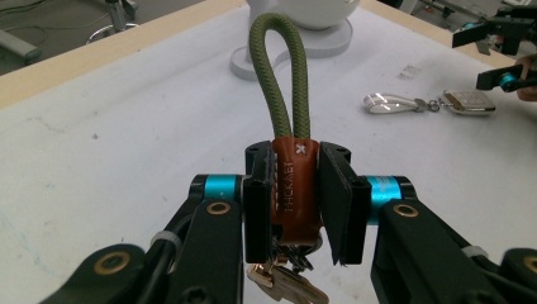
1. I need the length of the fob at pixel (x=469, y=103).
6.5 centimetres
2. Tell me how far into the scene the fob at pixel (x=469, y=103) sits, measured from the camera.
36.2 centimetres
